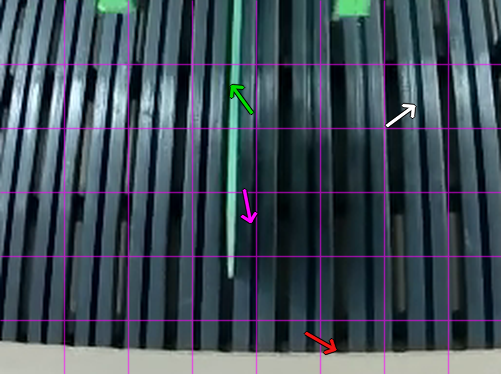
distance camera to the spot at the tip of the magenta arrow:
20 cm
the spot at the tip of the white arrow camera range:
20 cm
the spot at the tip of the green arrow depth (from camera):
20 cm
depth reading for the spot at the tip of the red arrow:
19 cm
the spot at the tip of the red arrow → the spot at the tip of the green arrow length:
8 cm
